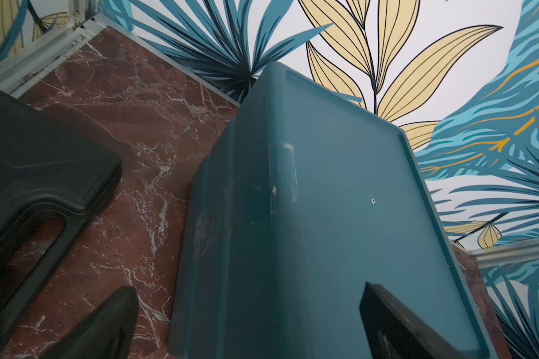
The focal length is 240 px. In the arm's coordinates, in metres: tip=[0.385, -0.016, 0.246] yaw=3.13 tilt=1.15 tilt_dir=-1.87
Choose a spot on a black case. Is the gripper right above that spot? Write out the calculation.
Black case: at (3, 169)
Going straight down, the gripper lands at: (135, 318)
Gap right in the image ~ -0.144 m
Gap up in the image ~ 0.099 m
Image right, in the arm's axes = (cos(yaw), sin(yaw)) = (cos(3.13), sin(3.13)) = (-1.000, 0.012)
Image up, in the arm's axes = (-sin(yaw), cos(yaw)) = (-0.012, -1.000)
Move = gap right * image right + gap up * image up = -0.144 * (-1.000, 0.012) + 0.099 * (-0.012, -1.000) = (0.143, -0.101) m
Target = tip + move = (0.385, -0.016) + (0.143, -0.101) = (0.528, -0.117) m
Distance to move = sqrt(0.143**2 + (-0.101)**2) = 0.175 m
Lined up (within 0.02 m)? 0.175 >= 0.02, so no
